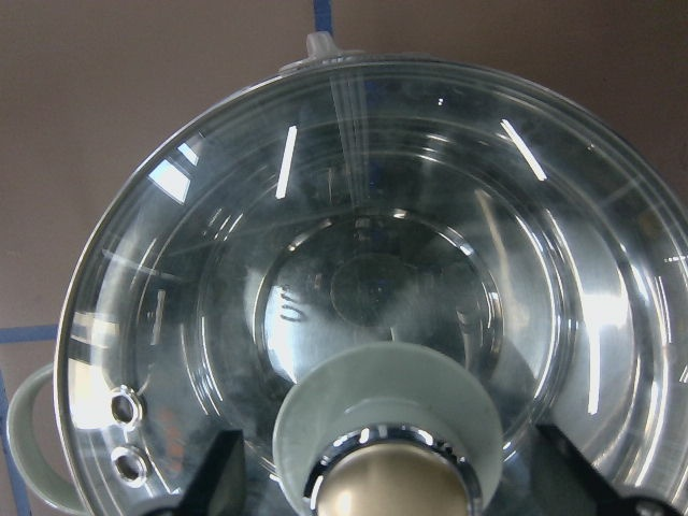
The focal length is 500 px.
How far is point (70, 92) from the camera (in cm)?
29.9
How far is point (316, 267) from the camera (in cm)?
26.4
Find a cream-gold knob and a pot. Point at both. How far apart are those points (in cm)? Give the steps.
Cream-gold knob: at (383, 478), depth ~ 11.7 cm
Pot: at (363, 212), depth ~ 25.5 cm
Gap across the image ~ 7.4 cm
Depth gap = 25.5 - 11.7 = 13.8 cm
Straight-line distance = sqrt(gap across the image**2 + depth gap**2) = sqrt(7.4**2 + 13.8**2) = 15.7 cm
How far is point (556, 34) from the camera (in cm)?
28.5
